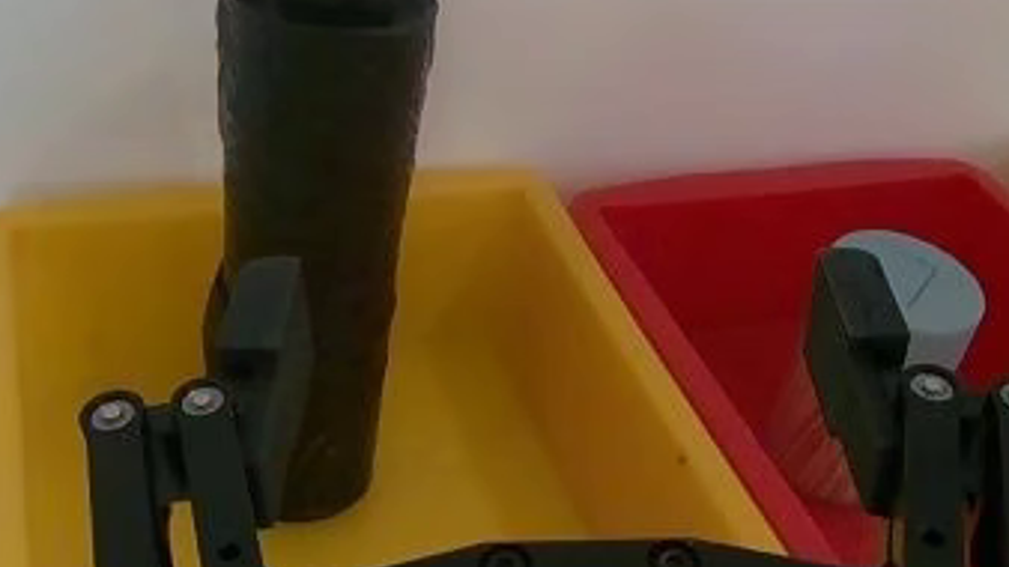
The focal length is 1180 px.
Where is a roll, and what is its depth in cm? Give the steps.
Pixel: (323, 228)
Edge pixels: (226, 222), (397, 247)
Span in pixels = sqrt((397 - 226)**2 + (247 - 222)**2) = 173 px
True span ~ 4.6 cm
Distance = focal length * true span / span in pixels = 1180 * 4.6 / 173 = 31.4 cm
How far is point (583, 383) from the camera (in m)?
0.386
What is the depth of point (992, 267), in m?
0.460
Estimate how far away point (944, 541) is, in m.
0.136
